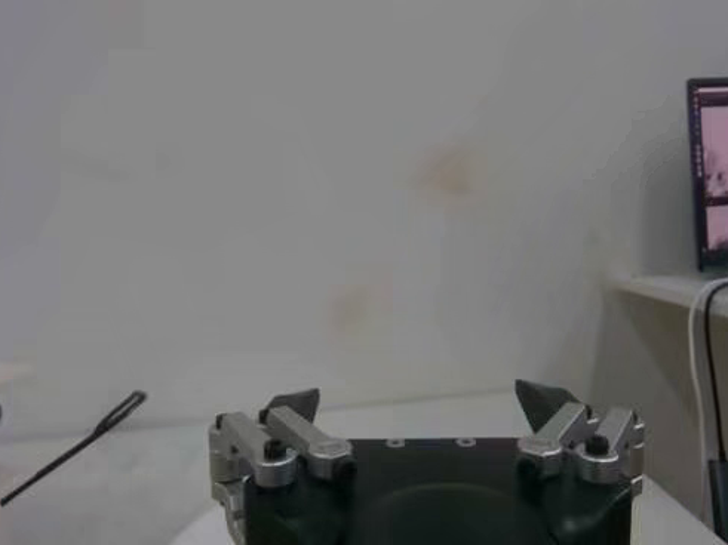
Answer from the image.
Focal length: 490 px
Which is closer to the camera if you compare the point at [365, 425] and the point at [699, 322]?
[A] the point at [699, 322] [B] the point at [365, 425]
[A]
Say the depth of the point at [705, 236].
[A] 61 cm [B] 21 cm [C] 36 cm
[A]
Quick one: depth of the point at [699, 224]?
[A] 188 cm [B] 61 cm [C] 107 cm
[B]
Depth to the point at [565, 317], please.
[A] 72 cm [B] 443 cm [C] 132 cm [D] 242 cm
[A]
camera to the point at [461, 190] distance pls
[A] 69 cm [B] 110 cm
[A]
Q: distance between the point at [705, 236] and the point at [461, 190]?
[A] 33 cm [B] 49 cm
[A]
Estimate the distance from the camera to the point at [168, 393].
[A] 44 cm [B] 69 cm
[B]
